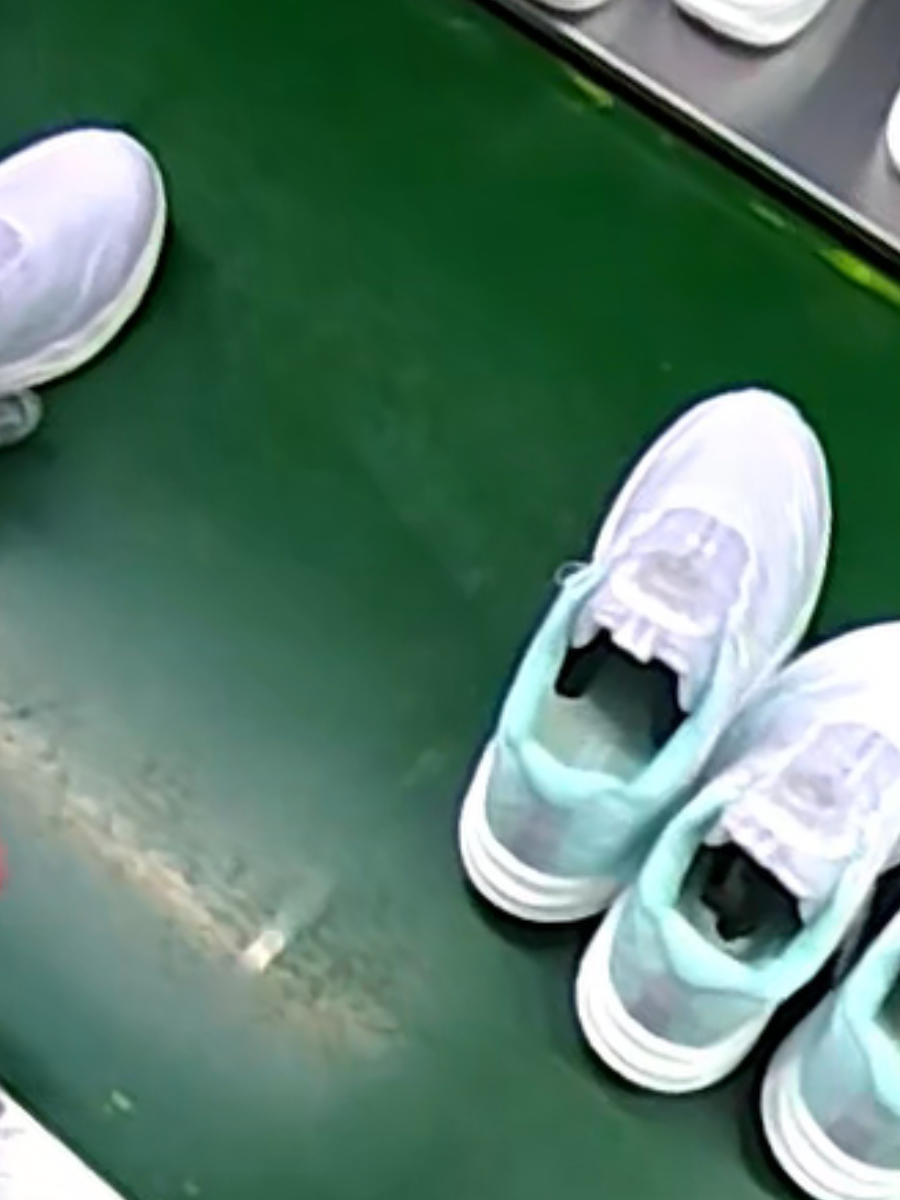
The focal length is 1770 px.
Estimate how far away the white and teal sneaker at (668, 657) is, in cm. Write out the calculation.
Opposite edges: (803, 415), (491, 912)
Real size parallel to the image plane ≈ 24.5 cm
Apparent size = √((803 − 491)² + (912 − 415)²) = 587 px
Depth = focal length × real size / apparent size = 1770 × 24.5 / 587 = 73.9 cm
